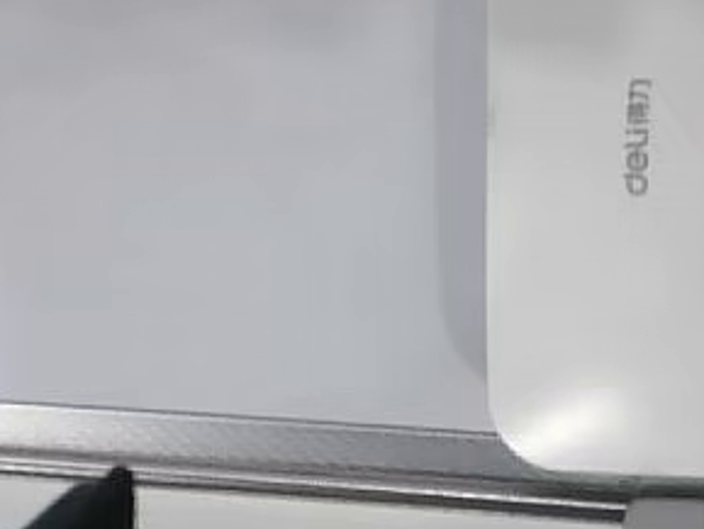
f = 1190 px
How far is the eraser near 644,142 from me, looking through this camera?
About 23.5cm

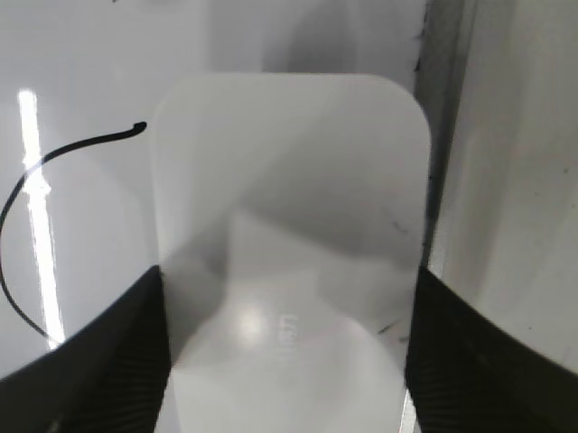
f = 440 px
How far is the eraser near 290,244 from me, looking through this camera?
About 10.1cm

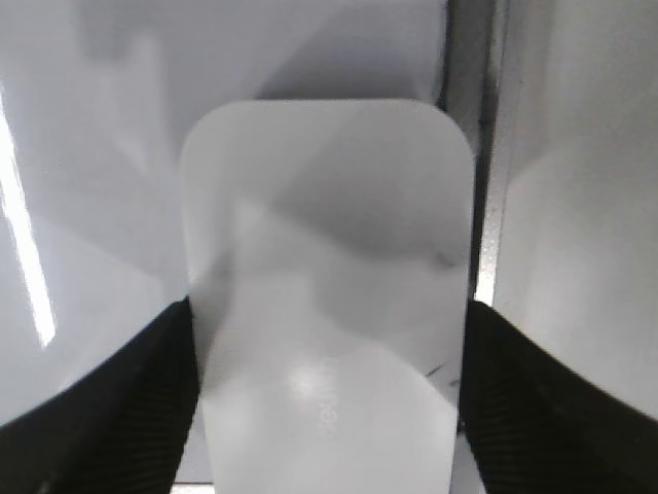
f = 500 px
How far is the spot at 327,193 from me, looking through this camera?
About 10.1cm

